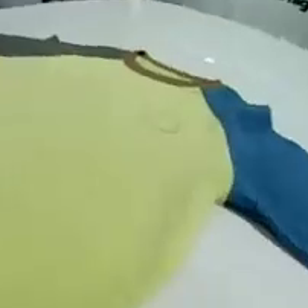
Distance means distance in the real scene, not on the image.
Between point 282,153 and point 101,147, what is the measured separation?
0.544 feet

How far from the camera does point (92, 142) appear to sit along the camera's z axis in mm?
238

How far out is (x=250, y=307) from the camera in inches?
5.83

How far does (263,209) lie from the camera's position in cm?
20.7

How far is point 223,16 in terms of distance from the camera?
2.44 meters

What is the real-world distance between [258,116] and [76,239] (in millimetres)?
227

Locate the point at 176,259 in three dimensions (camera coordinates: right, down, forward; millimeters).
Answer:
(13, 54, 162)

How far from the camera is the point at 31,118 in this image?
256 millimetres

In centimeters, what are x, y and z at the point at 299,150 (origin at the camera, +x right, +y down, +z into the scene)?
(14.6, -0.7, 29.9)

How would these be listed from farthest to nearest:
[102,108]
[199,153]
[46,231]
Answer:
[102,108] > [199,153] > [46,231]

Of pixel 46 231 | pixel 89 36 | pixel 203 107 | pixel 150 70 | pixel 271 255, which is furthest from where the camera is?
pixel 89 36

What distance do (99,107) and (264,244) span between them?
18.2 cm

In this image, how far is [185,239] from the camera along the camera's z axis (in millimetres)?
174

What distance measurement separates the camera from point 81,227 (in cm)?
16.8

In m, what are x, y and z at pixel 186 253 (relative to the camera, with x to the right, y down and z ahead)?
(0.019, 0.052, 0.169)

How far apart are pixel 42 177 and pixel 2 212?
0.04 meters

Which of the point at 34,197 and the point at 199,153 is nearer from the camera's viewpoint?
the point at 34,197

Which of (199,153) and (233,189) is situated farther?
(199,153)

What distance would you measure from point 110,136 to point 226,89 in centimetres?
18.7

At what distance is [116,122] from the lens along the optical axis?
10.63 inches

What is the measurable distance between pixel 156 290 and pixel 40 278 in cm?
5.6

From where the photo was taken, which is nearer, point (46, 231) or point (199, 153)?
point (46, 231)

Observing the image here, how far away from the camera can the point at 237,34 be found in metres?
0.81
